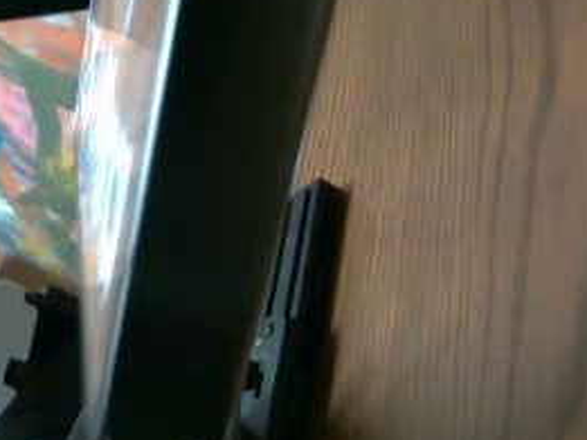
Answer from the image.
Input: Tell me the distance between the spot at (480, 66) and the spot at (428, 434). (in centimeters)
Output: 21.2 cm
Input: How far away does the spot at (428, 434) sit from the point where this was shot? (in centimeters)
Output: 34.7 cm
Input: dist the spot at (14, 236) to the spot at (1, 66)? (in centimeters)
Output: 51.5 cm
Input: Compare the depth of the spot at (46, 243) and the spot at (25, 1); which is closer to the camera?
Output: The spot at (25, 1)
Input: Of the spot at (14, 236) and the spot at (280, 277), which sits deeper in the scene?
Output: The spot at (14, 236)
